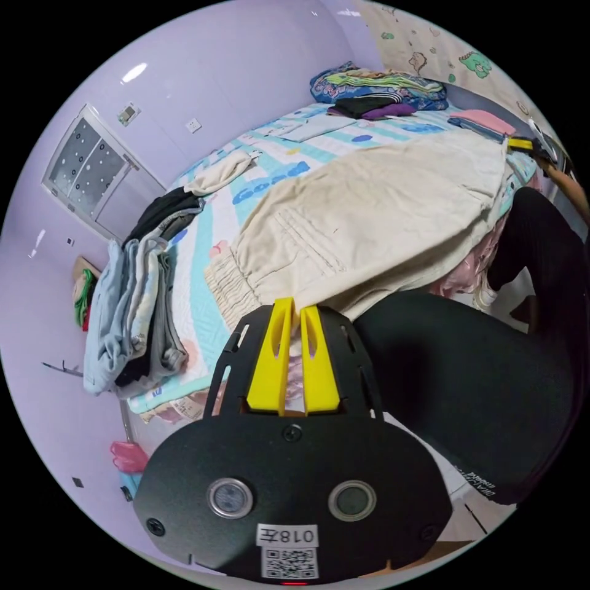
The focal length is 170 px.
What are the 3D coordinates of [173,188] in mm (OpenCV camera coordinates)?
(-1171, -1051, 1173)

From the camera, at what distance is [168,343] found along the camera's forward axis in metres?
0.327

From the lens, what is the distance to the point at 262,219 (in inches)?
11.19

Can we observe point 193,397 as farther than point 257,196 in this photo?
No

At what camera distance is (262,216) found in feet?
0.936

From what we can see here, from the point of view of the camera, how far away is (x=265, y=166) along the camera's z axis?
0.602m

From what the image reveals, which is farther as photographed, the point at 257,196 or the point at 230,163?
the point at 230,163

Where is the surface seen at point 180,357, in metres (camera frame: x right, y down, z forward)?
(-0.247, 0.123, 0.307)

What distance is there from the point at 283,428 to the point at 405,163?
50.2 cm

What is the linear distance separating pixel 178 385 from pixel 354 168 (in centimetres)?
62.6

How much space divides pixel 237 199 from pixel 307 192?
1.213 feet

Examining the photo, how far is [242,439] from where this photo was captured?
1.76 inches

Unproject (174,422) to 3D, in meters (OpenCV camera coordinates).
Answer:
(-0.480, 0.483, 0.470)

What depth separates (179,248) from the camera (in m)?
0.527

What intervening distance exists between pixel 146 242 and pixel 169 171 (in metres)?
1.673

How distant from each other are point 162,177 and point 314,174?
6.622 ft

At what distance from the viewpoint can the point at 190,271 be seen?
0.422 meters

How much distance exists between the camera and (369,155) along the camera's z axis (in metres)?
0.310

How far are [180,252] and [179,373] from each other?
0.405 metres

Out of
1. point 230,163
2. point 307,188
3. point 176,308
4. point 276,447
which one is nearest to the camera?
point 276,447

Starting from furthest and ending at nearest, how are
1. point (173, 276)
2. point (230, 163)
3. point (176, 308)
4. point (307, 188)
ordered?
point (230, 163), point (173, 276), point (176, 308), point (307, 188)

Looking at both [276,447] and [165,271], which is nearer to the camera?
[276,447]

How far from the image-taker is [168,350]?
0.984ft
